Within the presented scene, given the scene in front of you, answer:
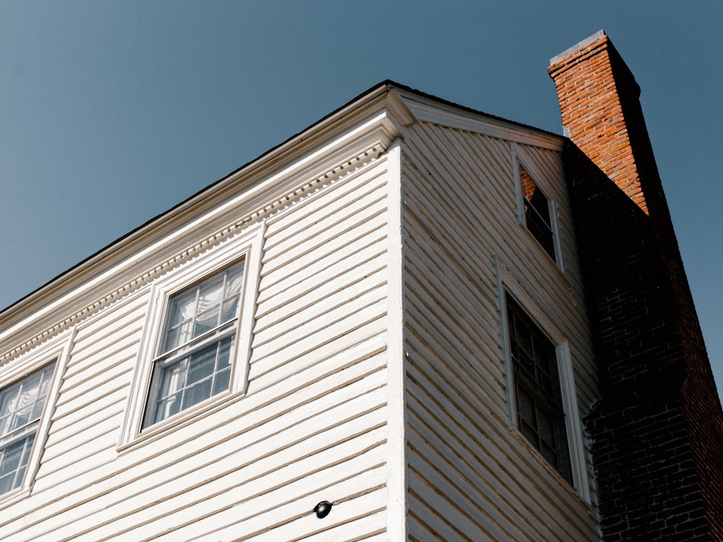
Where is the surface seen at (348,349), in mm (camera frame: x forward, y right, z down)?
(6485, -94, 588)

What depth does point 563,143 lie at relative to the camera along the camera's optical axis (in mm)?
12005

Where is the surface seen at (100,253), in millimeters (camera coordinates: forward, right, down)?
(9549, -2820, -185)

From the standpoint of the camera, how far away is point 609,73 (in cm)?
1223

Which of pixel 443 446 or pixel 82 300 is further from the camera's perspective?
pixel 82 300

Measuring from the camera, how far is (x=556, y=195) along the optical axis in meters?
11.0

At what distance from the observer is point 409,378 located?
6.01 m

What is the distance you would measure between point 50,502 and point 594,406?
531 cm

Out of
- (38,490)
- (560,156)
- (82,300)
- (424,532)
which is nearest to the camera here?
(424,532)

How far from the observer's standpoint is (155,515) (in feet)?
22.3

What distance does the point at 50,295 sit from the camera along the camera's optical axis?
10.00 metres

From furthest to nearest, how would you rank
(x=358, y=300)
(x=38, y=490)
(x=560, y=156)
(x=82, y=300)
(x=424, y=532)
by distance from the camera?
(x=560, y=156), (x=82, y=300), (x=38, y=490), (x=358, y=300), (x=424, y=532)

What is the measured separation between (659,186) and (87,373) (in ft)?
25.1

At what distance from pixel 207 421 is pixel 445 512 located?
2247mm

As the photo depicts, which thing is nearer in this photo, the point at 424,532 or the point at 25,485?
the point at 424,532

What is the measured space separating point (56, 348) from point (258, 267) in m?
3.01

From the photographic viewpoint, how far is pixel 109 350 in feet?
28.9

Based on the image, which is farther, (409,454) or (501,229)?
(501,229)

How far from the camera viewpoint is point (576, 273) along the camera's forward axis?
10544mm

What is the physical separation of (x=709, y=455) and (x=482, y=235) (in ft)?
10.4

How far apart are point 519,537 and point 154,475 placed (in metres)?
2.94

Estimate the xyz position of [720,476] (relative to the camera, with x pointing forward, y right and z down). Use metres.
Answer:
(8.59, 3.60, 2.07)

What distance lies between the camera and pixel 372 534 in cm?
535
